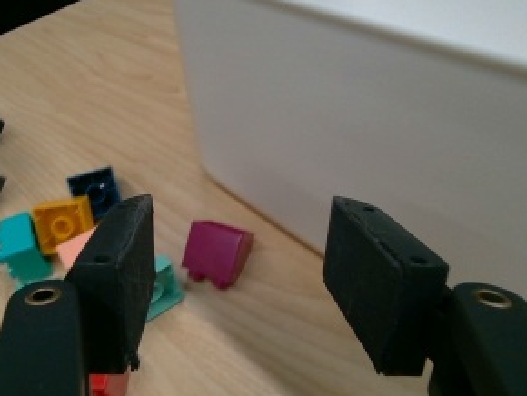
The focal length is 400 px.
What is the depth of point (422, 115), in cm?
13.2
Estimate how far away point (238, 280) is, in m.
0.24
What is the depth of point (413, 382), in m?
0.19
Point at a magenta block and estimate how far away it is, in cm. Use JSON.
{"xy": [218, 251], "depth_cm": 22.5}
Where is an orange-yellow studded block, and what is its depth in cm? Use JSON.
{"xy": [60, 218], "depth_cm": 24.8}
